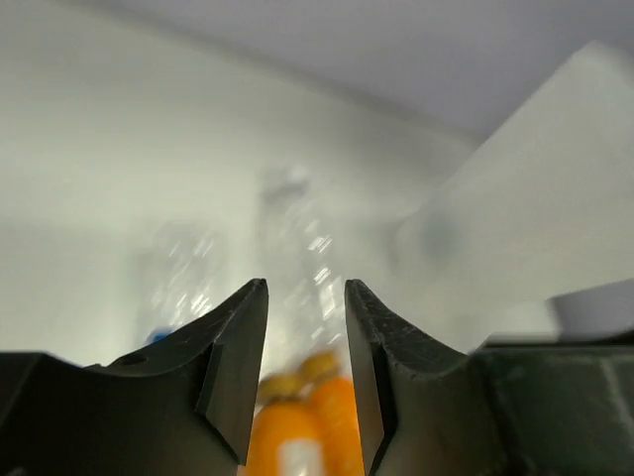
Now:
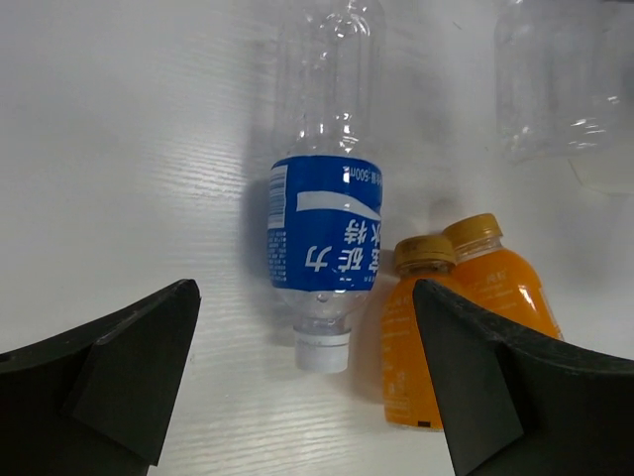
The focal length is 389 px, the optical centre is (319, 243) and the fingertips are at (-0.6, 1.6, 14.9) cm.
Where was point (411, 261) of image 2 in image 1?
[264, 396]
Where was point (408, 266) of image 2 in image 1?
[267, 397]
